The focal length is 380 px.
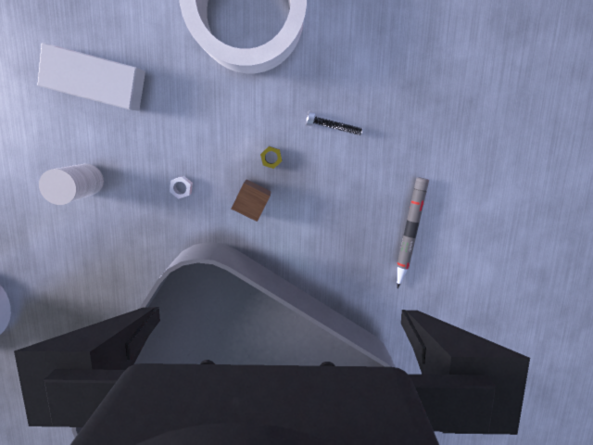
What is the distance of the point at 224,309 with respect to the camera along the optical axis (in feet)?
1.368

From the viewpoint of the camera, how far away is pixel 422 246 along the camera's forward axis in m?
0.410

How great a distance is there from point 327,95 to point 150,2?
18.1 cm

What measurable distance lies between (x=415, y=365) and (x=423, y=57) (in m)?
0.332

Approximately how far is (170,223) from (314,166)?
0.160 meters

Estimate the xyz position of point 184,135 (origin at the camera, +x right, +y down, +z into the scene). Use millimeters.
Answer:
(-109, -85, 376)

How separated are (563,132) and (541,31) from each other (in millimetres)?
99

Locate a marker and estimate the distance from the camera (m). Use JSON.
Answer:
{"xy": [411, 227], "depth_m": 0.392}

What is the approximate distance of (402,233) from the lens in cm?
40.6

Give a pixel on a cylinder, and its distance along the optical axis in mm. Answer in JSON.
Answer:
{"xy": [70, 184], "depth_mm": 331}

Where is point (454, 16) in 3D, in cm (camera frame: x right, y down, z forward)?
(14.7, -19.2, 35.8)

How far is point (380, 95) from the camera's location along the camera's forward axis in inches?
14.66

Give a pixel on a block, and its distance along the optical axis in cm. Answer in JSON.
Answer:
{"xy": [251, 200], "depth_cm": 36.4}

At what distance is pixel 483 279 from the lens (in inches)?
16.60

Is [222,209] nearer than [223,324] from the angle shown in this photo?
Yes

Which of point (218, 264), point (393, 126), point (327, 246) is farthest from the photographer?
point (327, 246)

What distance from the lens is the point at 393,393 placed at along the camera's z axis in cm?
9.3

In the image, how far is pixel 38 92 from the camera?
0.362 metres

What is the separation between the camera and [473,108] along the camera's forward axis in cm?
37.8

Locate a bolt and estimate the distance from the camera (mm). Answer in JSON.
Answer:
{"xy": [332, 124], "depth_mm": 367}

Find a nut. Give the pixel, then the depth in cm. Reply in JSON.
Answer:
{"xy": [268, 163], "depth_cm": 37.4}

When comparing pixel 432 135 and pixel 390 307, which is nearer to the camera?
pixel 432 135
